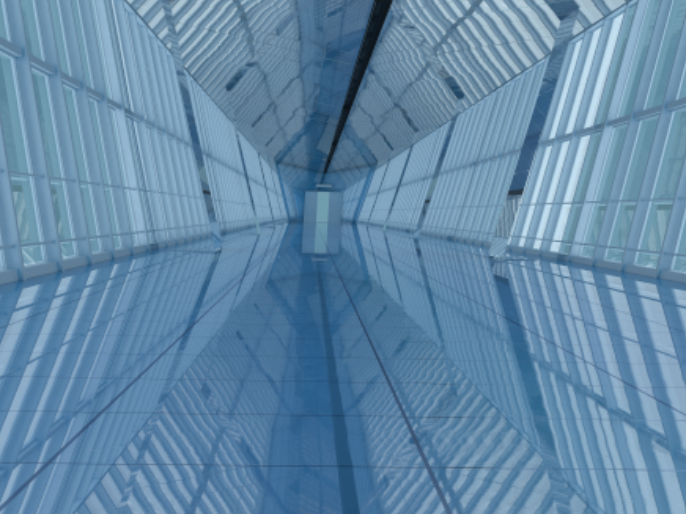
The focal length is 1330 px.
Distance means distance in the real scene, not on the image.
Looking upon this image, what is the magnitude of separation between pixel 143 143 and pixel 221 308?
14.0 m

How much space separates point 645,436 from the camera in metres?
4.69

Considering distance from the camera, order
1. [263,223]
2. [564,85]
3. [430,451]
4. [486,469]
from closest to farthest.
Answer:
[486,469] → [430,451] → [564,85] → [263,223]

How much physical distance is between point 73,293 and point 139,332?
3.57 m

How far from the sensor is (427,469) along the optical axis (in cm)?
404

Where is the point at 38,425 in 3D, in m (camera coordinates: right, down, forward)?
(-0.93, 0.47, 4.70)

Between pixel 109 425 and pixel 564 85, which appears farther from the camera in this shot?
pixel 564 85

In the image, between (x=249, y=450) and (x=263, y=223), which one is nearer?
(x=249, y=450)

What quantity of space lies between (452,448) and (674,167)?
29.3m

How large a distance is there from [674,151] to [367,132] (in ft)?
80.6

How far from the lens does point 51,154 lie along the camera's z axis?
2742 cm

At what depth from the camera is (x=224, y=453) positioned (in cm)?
424

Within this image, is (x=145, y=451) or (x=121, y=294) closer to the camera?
(x=145, y=451)

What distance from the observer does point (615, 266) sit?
19960mm

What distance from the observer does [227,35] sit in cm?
2841

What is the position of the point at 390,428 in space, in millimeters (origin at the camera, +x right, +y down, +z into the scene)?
(162, 507, 4763)

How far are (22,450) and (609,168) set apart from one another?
3405 cm

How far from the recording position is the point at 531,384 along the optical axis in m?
6.03

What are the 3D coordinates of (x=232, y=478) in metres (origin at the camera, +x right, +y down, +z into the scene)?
(-0.27, 0.52, 3.87)

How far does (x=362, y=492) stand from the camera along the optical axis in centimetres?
371

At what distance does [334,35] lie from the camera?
24288 mm

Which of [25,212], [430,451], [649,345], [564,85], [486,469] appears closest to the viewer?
[486,469]

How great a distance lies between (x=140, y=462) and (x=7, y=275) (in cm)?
905
